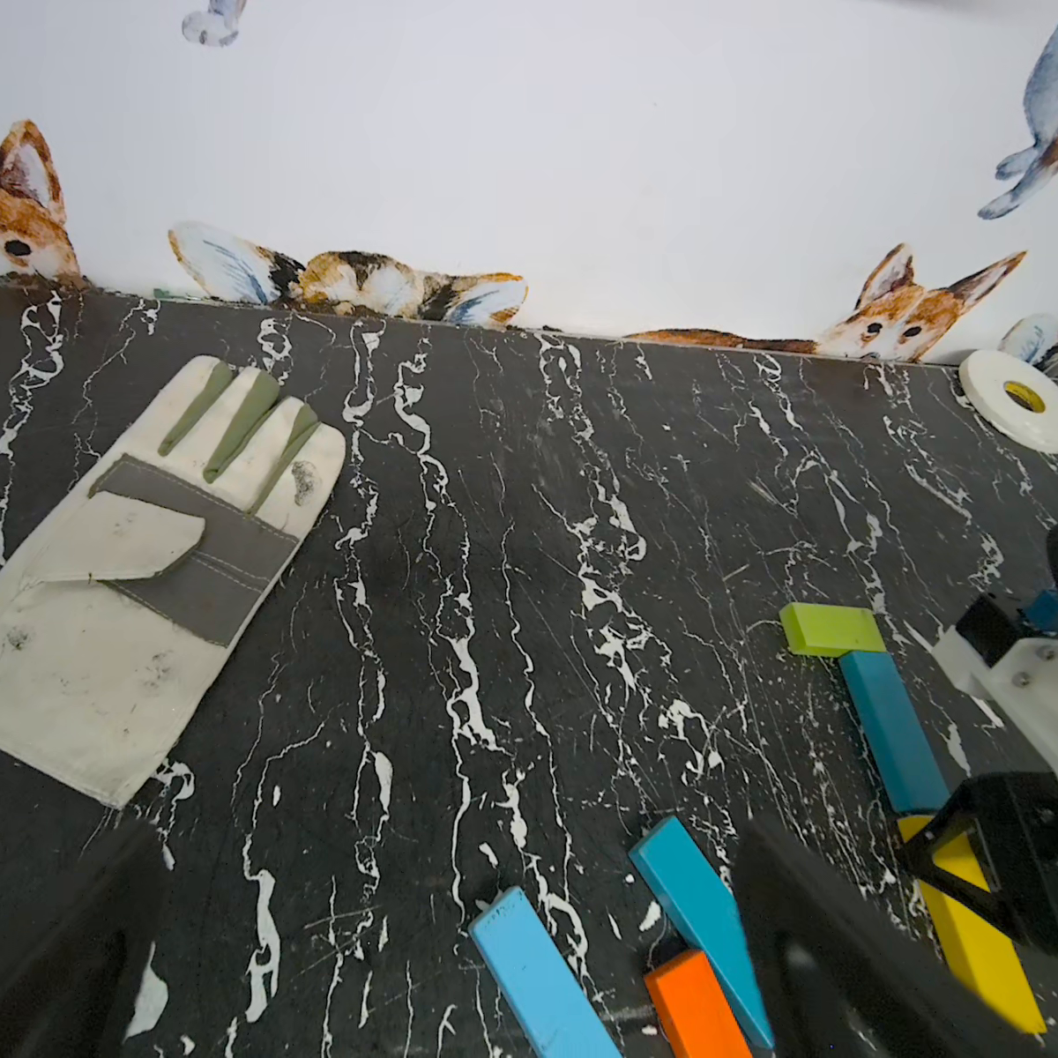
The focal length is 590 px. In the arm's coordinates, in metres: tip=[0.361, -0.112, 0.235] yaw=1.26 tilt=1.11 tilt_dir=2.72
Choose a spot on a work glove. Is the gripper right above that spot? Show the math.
Work glove: at (134, 584)
Where the gripper would land: (352, 931)
Offset right in the image: about -0.134 m
Offset up in the image: about 0.150 m
Image right, in the arm's axes = (cos(yaw), sin(yaw)) = (cos(1.26), sin(1.26)) = (0.306, 0.952)
Image up, in the arm's axes = (-sin(yaw), cos(yaw)) = (-0.952, 0.306)
Move = offset right * image right + offset up * image up = -0.134 * (0.306, 0.952) + 0.150 * (-0.952, 0.306) = (-0.184, -0.082) m
Goal = tip + move = (0.361, -0.112) + (-0.184, -0.082) = (0.177, -0.194) m
Distance to move = sqrt((-0.184)^2 + (-0.082)^2) = 0.201 m
Lined up (within 0.02 m)? 0.201 >= 0.02, so no
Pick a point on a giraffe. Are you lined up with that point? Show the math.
Giraffe: at (897, 733)
Where the gripper would land: (352, 931)
Offset right in the image: about 0.321 m
Offset up in the image: about 0.095 m
Image right, in the arm's axes = (cos(yaw), sin(yaw)) = (cos(1.26), sin(1.26)) = (0.306, 0.952)
Image up, in the arm's axes = (-sin(yaw), cos(yaw)) = (-0.952, 0.306)
Move = offset right * image right + offset up * image up = 0.321 * (0.306, 0.952) + 0.095 * (-0.952, 0.306) = (0.008, 0.335) m
Goal = tip + move = (0.361, -0.112) + (0.008, 0.335) = (0.369, 0.223) m
Distance to move = sqrt(0.008^2 + 0.335^2) = 0.335 m
Lined up (within 0.02 m)? 0.335 >= 0.02, so no
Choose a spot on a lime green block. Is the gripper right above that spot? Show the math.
Lime green block: at (830, 628)
Where the gripper would land: (352, 931)
Offset right in the image: about 0.301 m
Offset up in the image: about 0.158 m
Image right, in the arm's axes = (cos(yaw), sin(yaw)) = (cos(1.26), sin(1.26)) = (0.306, 0.952)
Image up, in the arm's axes = (-sin(yaw), cos(yaw)) = (-0.952, 0.306)
Move = offset right * image right + offset up * image up = 0.301 * (0.306, 0.952) + 0.158 * (-0.952, 0.306) = (-0.058, 0.335) m
Goal = tip + move = (0.361, -0.112) + (-0.058, 0.335) = (0.303, 0.223) m
Distance to move = sqrt((-0.058)^2 + 0.335^2) = 0.340 m
Lined up (within 0.02 m)? 0.340 >= 0.02, so no
